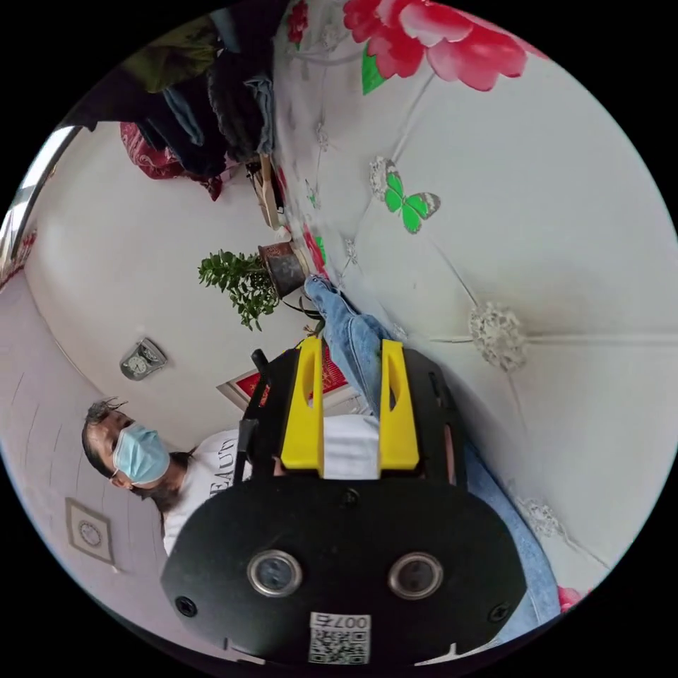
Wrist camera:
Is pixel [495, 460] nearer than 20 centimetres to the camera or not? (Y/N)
Y
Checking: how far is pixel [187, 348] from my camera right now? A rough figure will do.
Approximately 134 centimetres
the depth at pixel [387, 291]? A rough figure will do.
Approximately 18 centimetres
